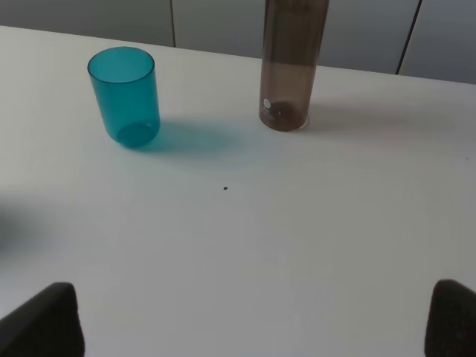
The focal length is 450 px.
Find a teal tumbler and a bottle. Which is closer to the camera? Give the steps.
Teal tumbler: at (121, 71), depth: about 54.6 cm
Bottle: at (294, 22), depth: about 45.9 cm
Depths: 45.9 < 54.6
Closer to the camera: bottle
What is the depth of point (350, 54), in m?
0.84
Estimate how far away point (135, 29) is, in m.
0.86
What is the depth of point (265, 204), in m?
0.49
